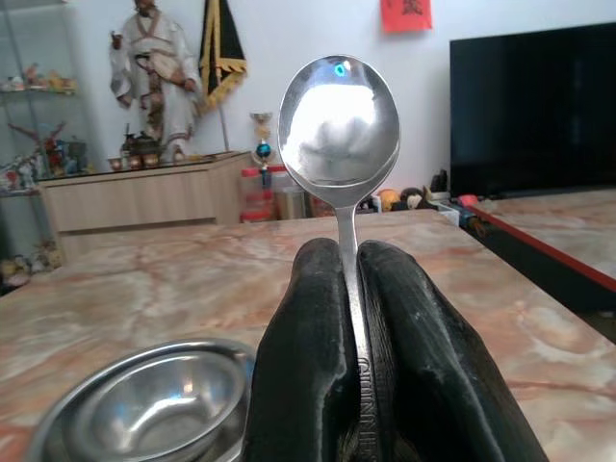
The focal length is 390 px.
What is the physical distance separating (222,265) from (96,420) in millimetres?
448

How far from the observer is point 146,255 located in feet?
2.793

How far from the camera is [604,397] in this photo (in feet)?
1.008

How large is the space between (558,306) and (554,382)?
0.154 m

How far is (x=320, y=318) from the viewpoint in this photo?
65mm

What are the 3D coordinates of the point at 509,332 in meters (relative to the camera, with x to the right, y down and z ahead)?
(0.217, 0.114, 0.410)

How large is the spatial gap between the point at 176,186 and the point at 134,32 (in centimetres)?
65.3

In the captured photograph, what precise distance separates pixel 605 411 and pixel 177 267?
0.659 m

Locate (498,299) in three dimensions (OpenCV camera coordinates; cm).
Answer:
(24.1, 9.3, 48.3)

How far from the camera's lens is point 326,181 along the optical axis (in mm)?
123

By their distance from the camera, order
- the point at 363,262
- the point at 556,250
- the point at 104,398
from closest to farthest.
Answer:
the point at 363,262 < the point at 104,398 < the point at 556,250

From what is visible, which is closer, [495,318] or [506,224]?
[495,318]

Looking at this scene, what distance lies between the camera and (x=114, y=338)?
48.6 cm

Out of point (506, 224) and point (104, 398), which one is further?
point (506, 224)

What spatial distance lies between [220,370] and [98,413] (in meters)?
0.093

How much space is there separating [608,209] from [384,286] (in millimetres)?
1012

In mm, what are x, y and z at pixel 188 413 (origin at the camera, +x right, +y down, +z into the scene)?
(-97, 155, 319)

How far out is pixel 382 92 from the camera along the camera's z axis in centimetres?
12.8

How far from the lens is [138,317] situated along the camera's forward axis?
0.541m

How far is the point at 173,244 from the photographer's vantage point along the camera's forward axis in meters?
0.911

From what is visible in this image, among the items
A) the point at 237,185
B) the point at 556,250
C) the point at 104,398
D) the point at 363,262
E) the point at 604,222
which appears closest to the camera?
the point at 363,262

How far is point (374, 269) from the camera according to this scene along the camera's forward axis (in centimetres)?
8.2

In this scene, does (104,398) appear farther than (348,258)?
Yes
